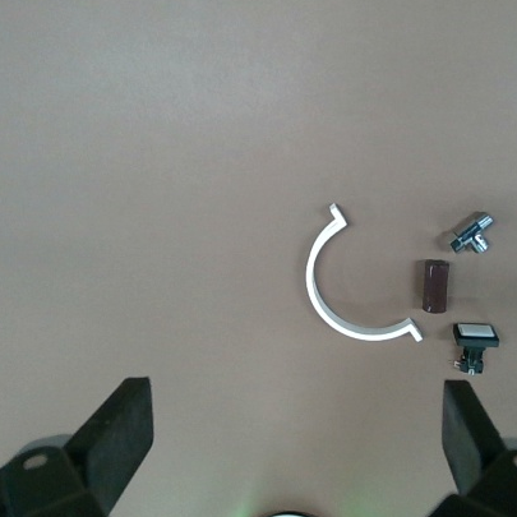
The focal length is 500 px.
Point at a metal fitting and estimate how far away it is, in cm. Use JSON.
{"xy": [470, 235], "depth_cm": 59.2}
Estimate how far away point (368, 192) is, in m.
0.607
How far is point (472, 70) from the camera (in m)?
0.575
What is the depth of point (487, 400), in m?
0.648
